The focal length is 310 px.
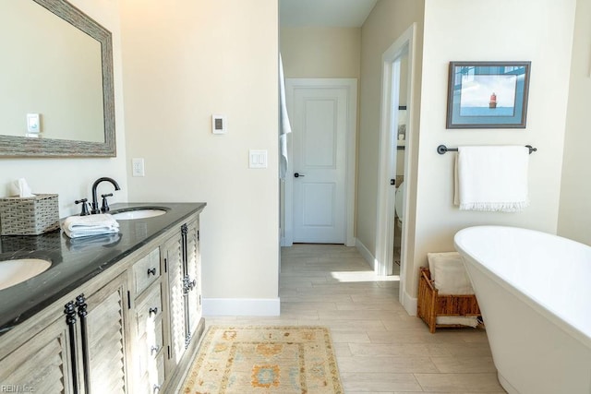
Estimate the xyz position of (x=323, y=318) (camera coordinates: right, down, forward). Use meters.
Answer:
(0.21, 0.89, 2.29)

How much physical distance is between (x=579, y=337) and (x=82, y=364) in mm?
1491

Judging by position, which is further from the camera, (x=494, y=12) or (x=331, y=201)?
(x=331, y=201)

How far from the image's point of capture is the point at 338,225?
4277 millimetres

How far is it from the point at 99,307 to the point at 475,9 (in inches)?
106

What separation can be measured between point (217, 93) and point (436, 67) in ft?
5.01

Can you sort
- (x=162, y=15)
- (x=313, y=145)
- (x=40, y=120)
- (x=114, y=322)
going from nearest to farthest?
1. (x=114, y=322)
2. (x=40, y=120)
3. (x=162, y=15)
4. (x=313, y=145)

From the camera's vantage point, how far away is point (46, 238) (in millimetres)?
1161

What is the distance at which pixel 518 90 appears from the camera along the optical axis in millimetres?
2180

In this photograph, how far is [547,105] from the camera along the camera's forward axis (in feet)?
7.26

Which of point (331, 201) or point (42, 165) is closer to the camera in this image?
point (42, 165)

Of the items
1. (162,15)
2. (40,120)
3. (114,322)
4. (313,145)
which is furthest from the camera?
(313,145)

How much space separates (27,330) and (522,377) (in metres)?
1.87

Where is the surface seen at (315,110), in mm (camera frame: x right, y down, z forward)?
(262, -1145, 4117)

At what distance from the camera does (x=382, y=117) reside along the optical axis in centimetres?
301

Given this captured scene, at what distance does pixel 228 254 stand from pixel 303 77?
8.84 feet

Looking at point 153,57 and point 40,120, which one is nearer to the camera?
point 40,120

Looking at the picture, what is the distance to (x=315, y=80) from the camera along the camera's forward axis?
4043 millimetres

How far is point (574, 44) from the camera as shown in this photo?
2.15 metres

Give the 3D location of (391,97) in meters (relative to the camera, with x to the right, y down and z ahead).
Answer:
(0.91, -0.94, 2.93)

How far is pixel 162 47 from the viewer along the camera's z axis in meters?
2.12

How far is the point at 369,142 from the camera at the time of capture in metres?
3.56

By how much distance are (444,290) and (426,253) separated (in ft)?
0.99
